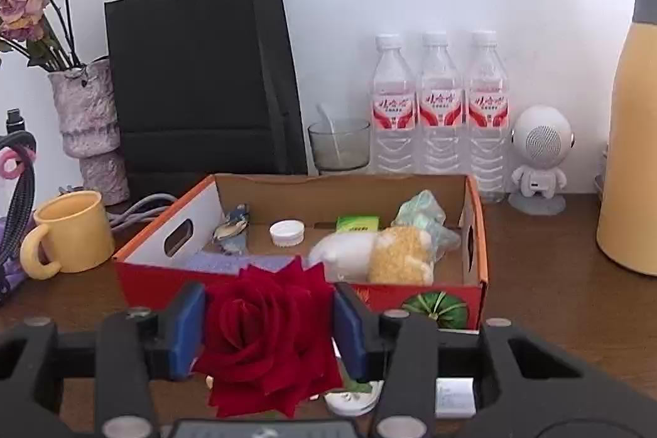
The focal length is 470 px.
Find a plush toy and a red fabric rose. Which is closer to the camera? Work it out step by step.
Plush toy: at (399, 260), depth ~ 38.9 cm
Red fabric rose: at (266, 356), depth ~ 12.0 cm
Depths: 12.0 < 38.9
Closer to the camera: red fabric rose
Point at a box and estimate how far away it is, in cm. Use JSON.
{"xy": [151, 271], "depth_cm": 40.7}
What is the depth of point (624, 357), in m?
0.279
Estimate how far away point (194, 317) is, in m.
0.117
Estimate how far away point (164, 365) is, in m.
0.093
